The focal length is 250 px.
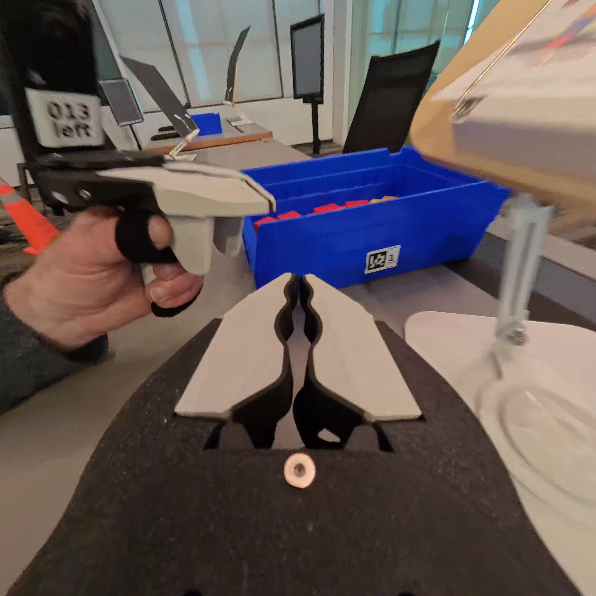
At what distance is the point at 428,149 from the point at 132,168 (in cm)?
18.2

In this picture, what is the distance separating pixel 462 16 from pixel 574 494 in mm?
7002

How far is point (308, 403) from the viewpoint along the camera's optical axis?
0.643ft

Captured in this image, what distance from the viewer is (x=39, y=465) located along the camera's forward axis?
177 millimetres

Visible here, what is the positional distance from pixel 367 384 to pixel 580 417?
195 mm

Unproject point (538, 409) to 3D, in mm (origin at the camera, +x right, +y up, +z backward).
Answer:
(162, -75, -168)

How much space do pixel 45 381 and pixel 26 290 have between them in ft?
0.318

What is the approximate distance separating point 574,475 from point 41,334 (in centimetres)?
35.8

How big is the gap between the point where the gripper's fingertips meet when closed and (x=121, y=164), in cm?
13.2

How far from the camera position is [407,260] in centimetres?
29.9

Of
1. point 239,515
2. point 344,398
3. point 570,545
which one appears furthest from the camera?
point 570,545

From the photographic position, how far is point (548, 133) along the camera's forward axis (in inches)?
3.32

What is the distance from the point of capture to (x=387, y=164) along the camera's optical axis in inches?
16.63

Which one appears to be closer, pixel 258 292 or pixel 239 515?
pixel 239 515

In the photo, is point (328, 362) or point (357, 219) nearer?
point (328, 362)

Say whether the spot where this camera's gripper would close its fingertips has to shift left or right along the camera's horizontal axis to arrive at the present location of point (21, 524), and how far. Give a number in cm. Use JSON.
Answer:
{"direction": "left", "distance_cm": 16.9}

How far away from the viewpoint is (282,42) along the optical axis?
384.5 centimetres

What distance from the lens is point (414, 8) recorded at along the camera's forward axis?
399.3 cm

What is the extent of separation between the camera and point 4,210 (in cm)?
306.8

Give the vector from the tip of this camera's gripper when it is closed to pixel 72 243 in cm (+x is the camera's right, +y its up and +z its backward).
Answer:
(-14.1, 2.3, -1.3)

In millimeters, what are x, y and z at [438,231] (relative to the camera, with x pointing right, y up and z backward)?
(157, 75, -280)

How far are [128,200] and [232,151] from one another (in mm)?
1442

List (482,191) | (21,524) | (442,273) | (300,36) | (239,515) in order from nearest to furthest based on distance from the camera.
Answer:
1. (239,515)
2. (21,524)
3. (482,191)
4. (442,273)
5. (300,36)

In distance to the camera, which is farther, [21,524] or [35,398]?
[35,398]

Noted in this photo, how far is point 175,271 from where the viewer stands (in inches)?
7.33

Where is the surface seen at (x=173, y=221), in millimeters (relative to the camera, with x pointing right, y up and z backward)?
(-72, 45, -145)

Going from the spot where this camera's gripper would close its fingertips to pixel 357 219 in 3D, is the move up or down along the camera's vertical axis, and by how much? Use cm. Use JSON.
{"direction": "up", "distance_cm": 6.4}
